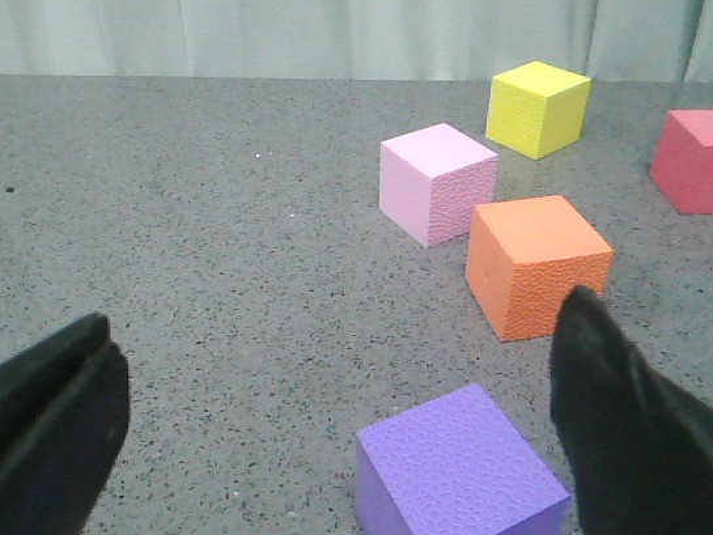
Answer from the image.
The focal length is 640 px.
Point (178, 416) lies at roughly 35 cm from the camera.
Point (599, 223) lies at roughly 49 cm from the camera.
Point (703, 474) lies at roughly 7 cm from the camera.
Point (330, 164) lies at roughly 56 cm from the camera.
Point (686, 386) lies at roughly 36 cm from the camera.
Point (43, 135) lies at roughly 60 cm from the camera.
